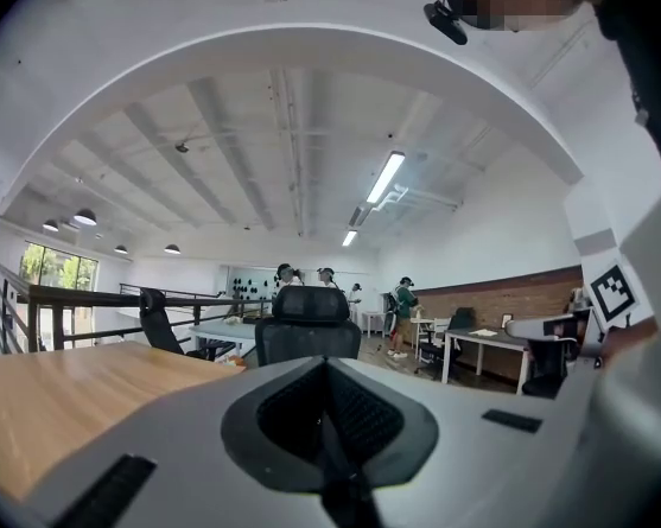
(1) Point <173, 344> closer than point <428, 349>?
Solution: yep
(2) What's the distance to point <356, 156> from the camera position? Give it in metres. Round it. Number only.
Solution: 2.8
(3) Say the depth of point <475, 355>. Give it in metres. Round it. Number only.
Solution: 2.3
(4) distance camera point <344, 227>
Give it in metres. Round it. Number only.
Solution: 5.4
